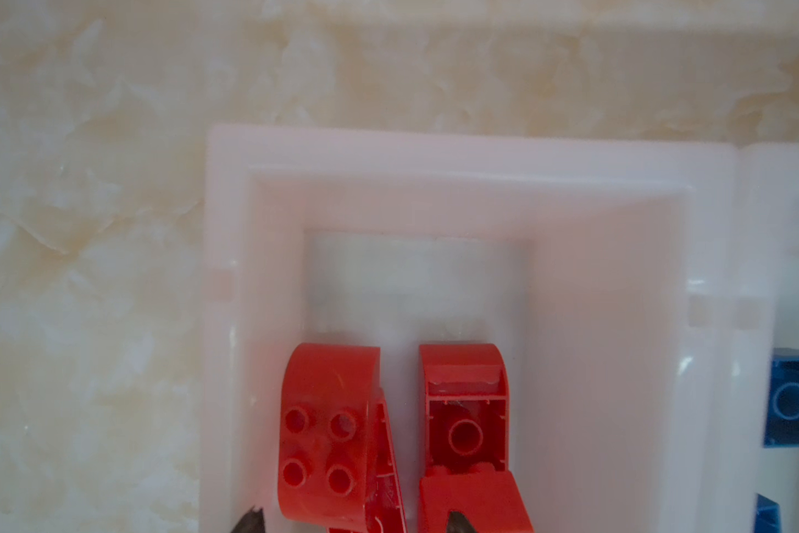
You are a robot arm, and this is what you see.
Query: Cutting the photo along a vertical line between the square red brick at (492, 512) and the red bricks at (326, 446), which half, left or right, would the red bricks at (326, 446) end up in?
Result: left
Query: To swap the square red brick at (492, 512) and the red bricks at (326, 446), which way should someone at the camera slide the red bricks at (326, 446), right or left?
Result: right
